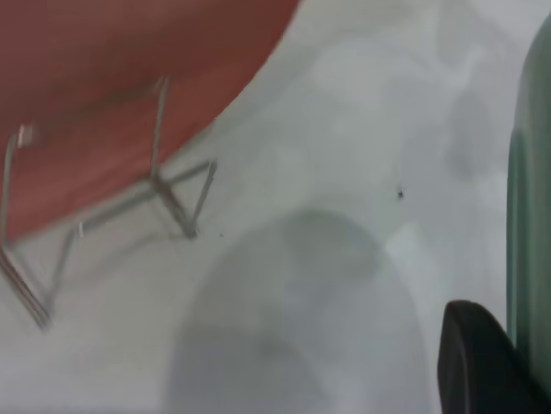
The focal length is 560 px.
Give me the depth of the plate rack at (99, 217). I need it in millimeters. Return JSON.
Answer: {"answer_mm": 292}
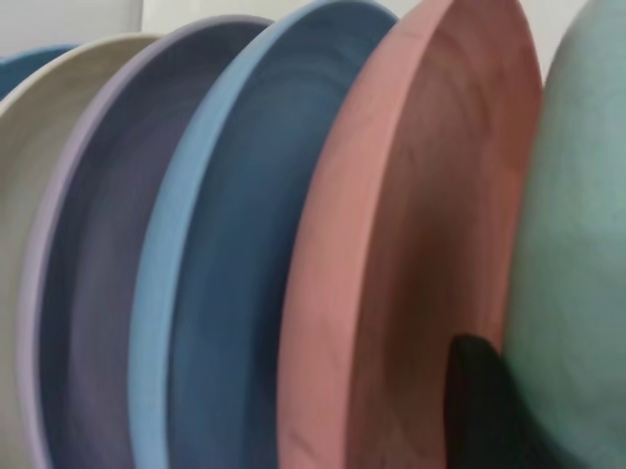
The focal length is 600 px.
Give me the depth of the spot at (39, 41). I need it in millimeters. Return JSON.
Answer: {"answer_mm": 421}
